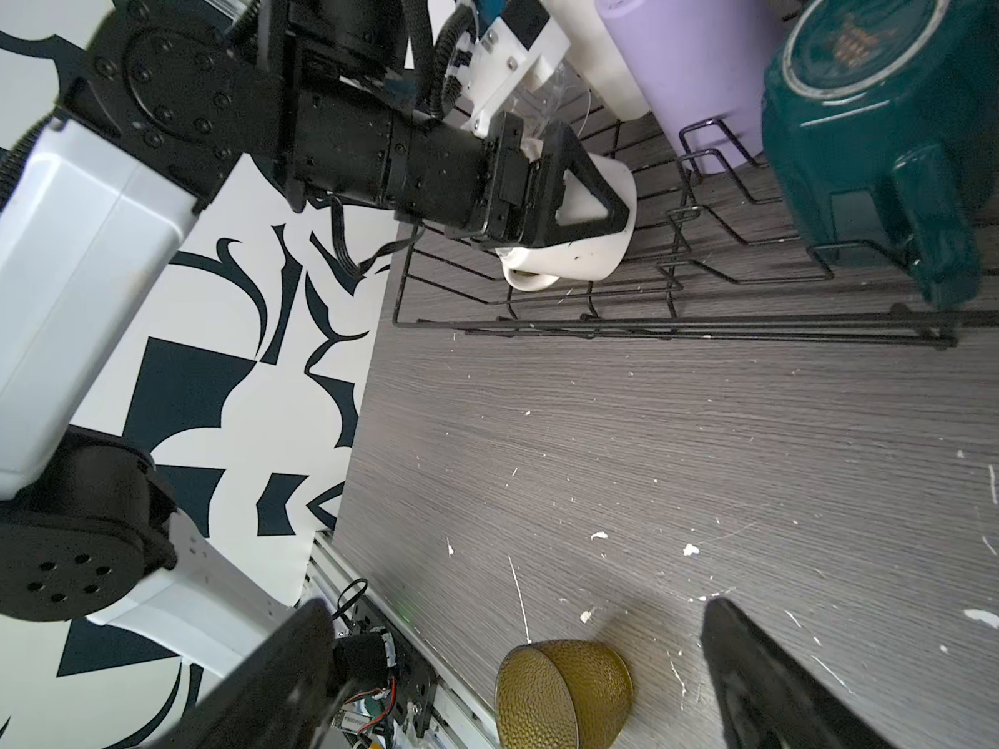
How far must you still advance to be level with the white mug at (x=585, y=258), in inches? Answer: 9.4
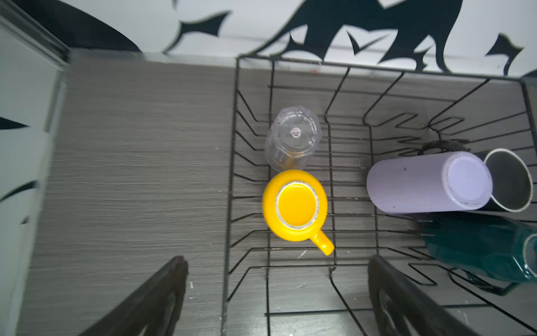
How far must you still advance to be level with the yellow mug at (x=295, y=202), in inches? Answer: 4.1
